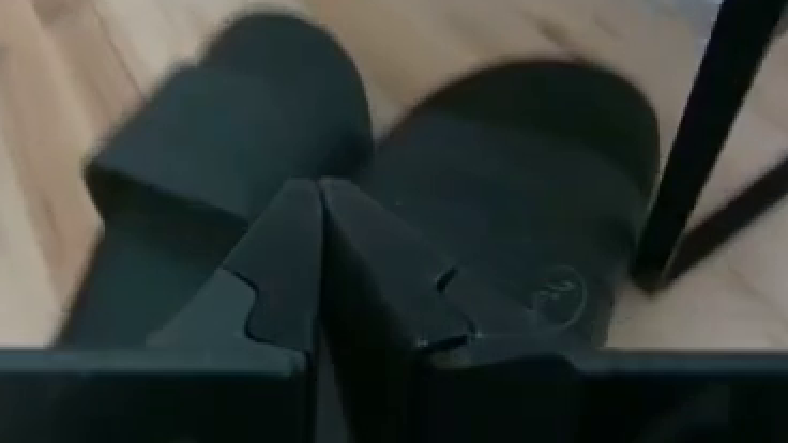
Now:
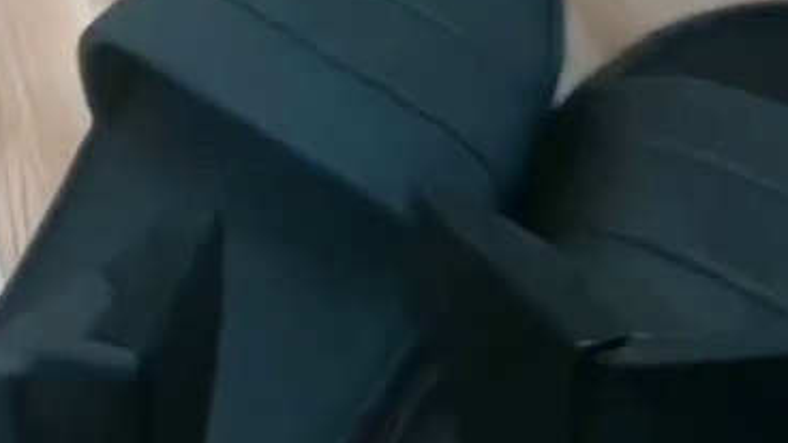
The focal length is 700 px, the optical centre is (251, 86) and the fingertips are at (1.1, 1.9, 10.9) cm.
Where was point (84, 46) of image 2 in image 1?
[89, 173]
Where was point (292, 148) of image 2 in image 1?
[211, 206]
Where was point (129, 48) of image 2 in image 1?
[112, 168]
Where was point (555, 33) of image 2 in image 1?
[364, 109]
